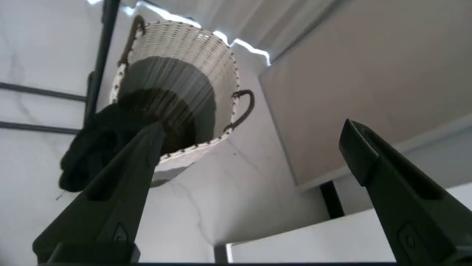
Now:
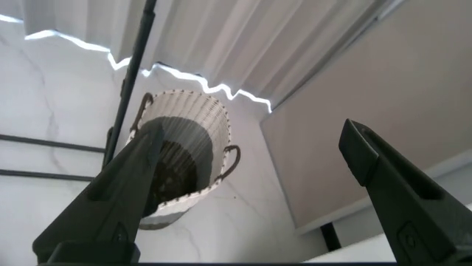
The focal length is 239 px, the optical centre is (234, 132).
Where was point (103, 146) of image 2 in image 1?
[84, 94]
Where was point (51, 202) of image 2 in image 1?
[23, 157]
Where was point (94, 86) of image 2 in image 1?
[66, 23]
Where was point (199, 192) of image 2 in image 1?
[208, 142]
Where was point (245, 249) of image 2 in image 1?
[246, 207]
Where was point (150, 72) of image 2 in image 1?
[133, 10]
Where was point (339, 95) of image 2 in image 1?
[351, 44]
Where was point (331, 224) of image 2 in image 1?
[332, 182]
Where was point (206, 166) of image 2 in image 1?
[207, 117]
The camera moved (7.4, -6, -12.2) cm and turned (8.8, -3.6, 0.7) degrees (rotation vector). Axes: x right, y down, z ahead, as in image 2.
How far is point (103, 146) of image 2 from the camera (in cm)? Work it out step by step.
Same point in image 1: (84, 94)
Lens distortion: small
Without the rotation = (84, 94) rotated by (-8.8, 3.6, -0.7) degrees = (106, 133)
Parallax in y = 133 - 146 = -13 px
Pixels from centre = 133 - 132 = 1 px
Depth = (focal length * move down - pixels from centre * move ahead) / parallax = (239 * (-6) - 1 * (-12.2)) / (-13) = (-1434 - (-12.2)) / (-13) = -1421.8 / (-13) = 109.4 cm
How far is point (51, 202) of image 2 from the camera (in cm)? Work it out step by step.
Same point in image 1: (23, 157)
Lens distortion: small
Without the rotation = (23, 157) rotated by (-8.8, 3.6, -0.7) degrees = (43, 195)
Parallax in x = 43 - 51 = -8 px, too small to triangulate
Estimated depth ≈ 85.6 cm
